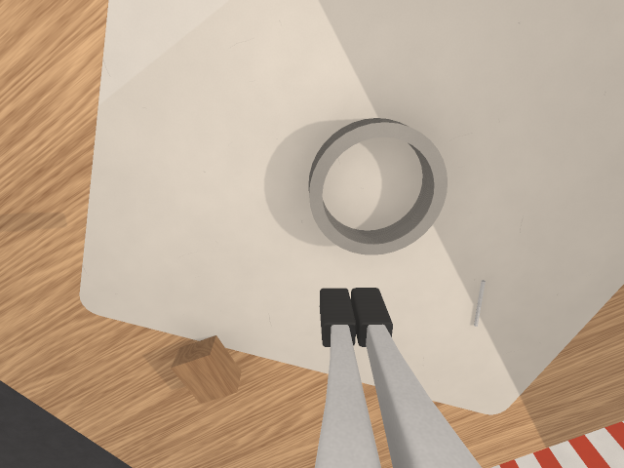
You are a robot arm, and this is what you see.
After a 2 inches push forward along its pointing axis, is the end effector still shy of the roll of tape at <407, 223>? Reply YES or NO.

YES

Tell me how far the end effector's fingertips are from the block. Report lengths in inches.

8.5 inches

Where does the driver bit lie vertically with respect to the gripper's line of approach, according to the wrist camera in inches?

down 3.8 inches

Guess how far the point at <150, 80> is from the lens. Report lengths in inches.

8.3 inches

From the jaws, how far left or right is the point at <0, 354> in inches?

left 11.9 inches

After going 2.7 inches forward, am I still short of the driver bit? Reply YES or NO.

YES

